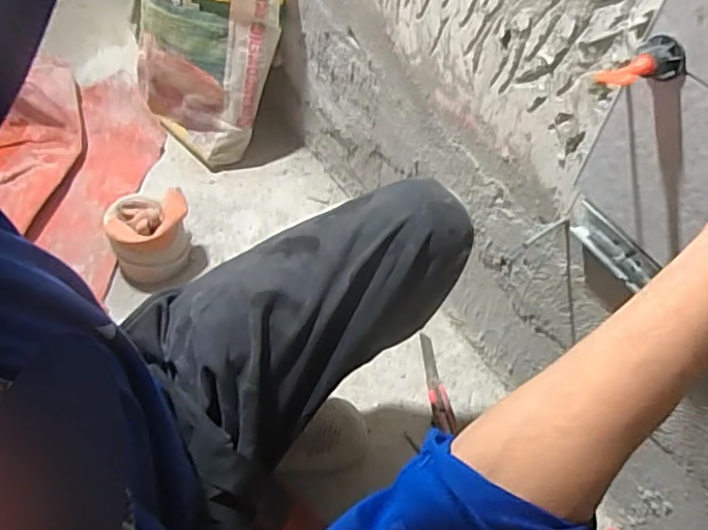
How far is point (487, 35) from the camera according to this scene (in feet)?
2.01

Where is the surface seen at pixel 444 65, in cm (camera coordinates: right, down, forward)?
(10.5, -23.0, 69.1)

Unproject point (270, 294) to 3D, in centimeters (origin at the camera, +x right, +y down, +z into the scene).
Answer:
(-7.5, 2.6, 53.8)

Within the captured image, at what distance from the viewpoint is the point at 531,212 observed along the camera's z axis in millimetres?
658

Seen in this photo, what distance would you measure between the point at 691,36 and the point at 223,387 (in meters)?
0.46

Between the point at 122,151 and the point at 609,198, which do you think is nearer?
the point at 609,198

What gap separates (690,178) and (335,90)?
61.1 centimetres

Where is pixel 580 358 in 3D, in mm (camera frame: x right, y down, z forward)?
(119, 49, 316)

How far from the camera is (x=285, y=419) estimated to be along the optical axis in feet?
1.77

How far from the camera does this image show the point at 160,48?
103.2 centimetres

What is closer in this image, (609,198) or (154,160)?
(609,198)

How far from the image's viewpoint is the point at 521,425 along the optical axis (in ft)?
1.04

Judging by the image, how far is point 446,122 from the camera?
0.73m

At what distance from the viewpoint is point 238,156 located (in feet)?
3.68

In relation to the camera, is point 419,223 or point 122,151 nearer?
point 419,223

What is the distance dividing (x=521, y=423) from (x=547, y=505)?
41mm

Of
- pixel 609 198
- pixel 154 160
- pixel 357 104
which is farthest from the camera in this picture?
pixel 154 160

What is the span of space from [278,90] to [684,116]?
82.9cm

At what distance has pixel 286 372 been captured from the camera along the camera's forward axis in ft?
1.77

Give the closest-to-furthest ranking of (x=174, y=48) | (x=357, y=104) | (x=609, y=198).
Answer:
(x=609, y=198), (x=357, y=104), (x=174, y=48)

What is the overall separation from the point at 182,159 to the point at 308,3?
0.41 meters

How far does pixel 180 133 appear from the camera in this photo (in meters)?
1.18

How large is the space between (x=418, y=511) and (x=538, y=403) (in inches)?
3.46
